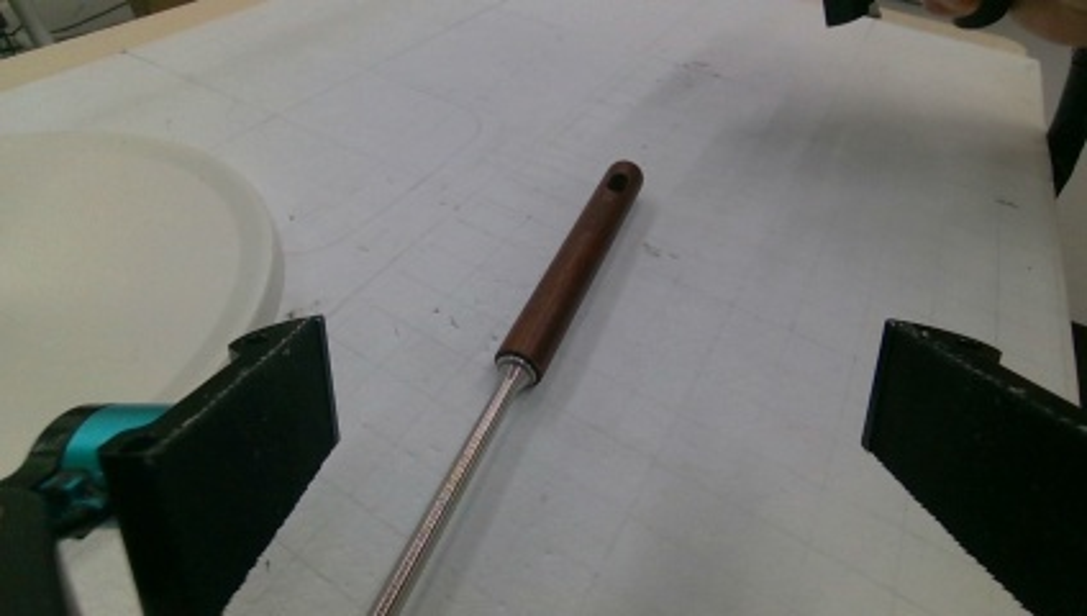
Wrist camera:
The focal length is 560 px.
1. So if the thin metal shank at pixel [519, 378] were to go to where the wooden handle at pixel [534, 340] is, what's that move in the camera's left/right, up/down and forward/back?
0.2 inches right / 0.5 inches up / 0.1 inches forward
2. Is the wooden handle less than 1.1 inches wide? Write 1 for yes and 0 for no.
1
